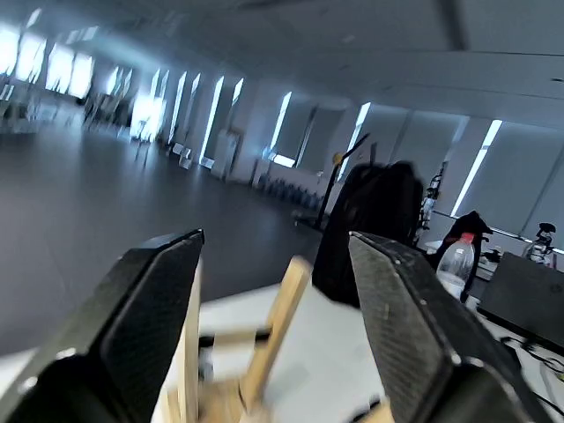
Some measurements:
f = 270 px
Prompt: What depth does the camera see point (411, 351) at?
Response: 6.0 centimeters.

Prompt: Range to point (26, 376)?
Response: 4.2 centimeters.

Prompt: Can you tell if point (255, 367) is more than 69 centimeters away from the camera?
Response: No.

Prompt: Is distance camera to point (87, 410) smaller than 2.8 centimeters?
Response: No.

Prompt: Please report the distance between the lens and point (356, 266).
Response: 9.1 centimeters.

Prompt: How far off is point (507, 286) from whoever took this picture?
Response: 94.5 centimeters.

Prompt: I'd like the distance from the camera to point (169, 302).
Response: 7.3 centimeters.

Prompt: How far do you reckon point (87, 410) is from point (169, 302)?
Response: 2.8 centimeters.

